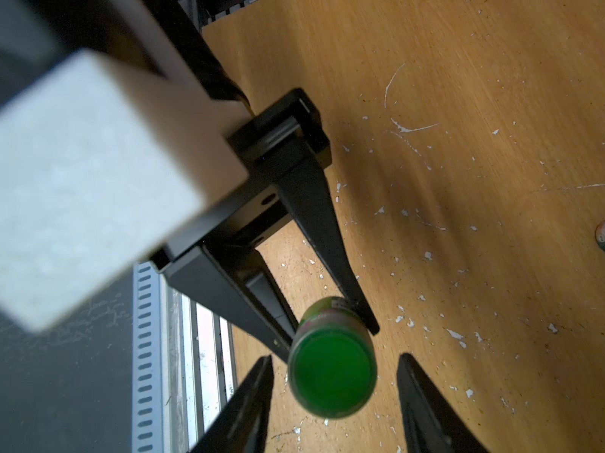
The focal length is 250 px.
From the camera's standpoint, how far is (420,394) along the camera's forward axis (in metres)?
0.070

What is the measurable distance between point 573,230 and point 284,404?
325 mm

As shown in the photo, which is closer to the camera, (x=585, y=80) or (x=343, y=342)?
(x=343, y=342)

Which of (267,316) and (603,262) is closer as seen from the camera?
(267,316)

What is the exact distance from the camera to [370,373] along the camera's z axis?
86 millimetres

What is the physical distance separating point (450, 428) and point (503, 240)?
0.240 metres

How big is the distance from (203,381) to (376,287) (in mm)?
222

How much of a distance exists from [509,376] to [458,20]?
39.0cm

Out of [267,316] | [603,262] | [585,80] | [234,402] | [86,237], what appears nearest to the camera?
[86,237]

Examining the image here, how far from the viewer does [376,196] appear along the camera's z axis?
0.945ft

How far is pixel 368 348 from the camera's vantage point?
86 millimetres

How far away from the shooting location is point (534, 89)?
258mm

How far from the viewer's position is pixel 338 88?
345 millimetres

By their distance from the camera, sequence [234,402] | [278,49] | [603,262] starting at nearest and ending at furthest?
1. [234,402]
2. [603,262]
3. [278,49]

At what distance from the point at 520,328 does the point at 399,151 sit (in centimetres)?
20.5

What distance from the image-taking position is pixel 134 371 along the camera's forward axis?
33.6 cm

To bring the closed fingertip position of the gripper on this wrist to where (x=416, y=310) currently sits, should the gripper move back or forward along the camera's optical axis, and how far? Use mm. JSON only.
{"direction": "forward", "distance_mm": 150}

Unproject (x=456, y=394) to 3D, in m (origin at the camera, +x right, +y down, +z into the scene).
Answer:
(0.139, 0.141, 0.216)

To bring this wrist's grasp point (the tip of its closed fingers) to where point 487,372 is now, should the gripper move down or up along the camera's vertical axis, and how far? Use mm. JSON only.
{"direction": "down", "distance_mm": 72}

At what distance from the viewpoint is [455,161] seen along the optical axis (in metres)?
0.267

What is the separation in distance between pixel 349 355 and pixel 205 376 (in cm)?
28.2

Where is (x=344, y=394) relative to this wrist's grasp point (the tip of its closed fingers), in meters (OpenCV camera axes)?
(0.004, 0.004, -0.008)

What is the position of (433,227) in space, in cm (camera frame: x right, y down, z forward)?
(14.0, 0.1, 25.8)

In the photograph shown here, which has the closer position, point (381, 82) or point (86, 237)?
point (86, 237)

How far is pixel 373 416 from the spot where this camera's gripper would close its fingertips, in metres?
0.191

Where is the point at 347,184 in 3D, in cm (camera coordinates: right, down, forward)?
(5.6, -4.8, 30.4)

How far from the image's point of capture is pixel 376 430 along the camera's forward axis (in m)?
0.231
